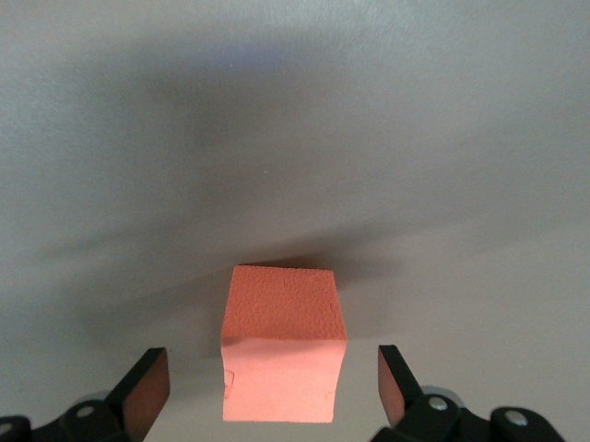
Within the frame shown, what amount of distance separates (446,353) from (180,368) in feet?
0.61

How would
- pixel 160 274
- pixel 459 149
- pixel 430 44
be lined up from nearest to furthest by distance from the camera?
pixel 430 44 < pixel 459 149 < pixel 160 274

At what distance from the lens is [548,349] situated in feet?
0.83

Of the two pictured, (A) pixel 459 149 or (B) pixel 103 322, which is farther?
(B) pixel 103 322

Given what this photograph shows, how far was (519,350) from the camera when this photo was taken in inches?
9.89

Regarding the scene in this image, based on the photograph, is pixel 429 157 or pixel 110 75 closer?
pixel 110 75

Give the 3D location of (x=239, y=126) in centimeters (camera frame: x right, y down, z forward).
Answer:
(-2.8, -4.7, 17.4)

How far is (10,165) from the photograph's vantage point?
178mm

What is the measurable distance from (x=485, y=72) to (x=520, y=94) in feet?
0.07

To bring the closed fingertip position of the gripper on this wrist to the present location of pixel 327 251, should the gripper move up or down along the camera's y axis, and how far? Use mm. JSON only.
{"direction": "up", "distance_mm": 43}

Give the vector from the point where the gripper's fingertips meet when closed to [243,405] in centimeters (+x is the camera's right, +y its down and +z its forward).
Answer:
(-1.6, 3.1, 1.2)

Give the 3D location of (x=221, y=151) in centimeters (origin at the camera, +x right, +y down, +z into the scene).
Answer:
(-3.8, -3.6, 17.9)

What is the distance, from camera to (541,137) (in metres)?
0.18

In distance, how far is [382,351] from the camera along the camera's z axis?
14.1 centimetres

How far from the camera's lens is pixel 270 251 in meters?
0.21

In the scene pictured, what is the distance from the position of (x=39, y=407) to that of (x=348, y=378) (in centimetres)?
22.8

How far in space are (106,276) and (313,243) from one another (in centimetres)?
12.5

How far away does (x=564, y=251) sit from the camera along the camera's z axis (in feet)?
0.70

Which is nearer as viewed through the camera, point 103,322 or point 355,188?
point 355,188

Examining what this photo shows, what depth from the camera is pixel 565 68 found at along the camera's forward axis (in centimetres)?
16.6

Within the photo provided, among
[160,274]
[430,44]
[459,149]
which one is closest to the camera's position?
[430,44]

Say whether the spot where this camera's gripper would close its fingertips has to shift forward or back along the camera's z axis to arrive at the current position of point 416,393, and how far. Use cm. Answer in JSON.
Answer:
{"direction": "back", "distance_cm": 5.1}

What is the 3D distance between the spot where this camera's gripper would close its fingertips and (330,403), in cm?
4.2

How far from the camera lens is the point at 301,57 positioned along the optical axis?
0.16 meters

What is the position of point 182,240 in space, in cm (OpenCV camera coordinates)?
(-6.5, 1.0, 20.1)

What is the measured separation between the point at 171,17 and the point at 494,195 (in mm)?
183

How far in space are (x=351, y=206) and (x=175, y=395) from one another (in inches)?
7.58
